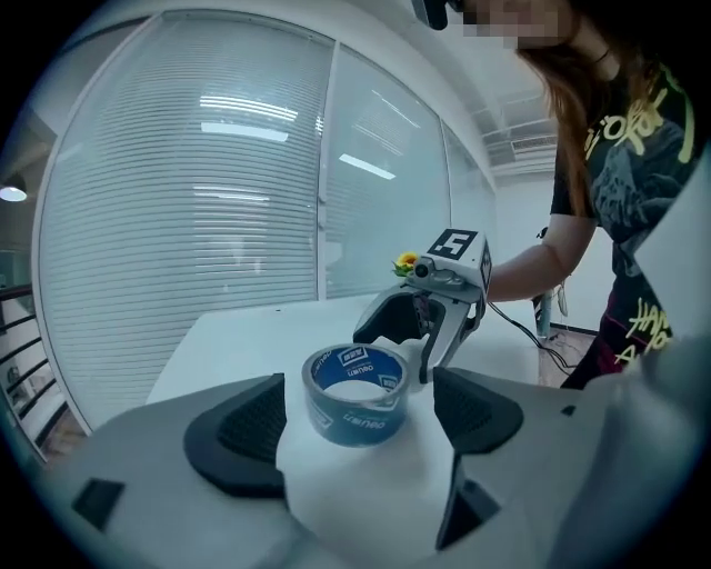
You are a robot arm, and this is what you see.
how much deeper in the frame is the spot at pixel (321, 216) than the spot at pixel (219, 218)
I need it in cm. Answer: 19.5
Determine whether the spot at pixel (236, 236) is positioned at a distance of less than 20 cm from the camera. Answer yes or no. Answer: No.
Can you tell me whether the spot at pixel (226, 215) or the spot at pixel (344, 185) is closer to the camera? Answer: spot at pixel (226, 215)
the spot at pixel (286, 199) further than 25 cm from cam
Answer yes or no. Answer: Yes.
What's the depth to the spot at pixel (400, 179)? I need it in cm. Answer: 83.0
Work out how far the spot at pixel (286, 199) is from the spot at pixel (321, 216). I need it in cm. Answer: 14.2
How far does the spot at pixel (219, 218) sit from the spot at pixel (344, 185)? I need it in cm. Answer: 48.9
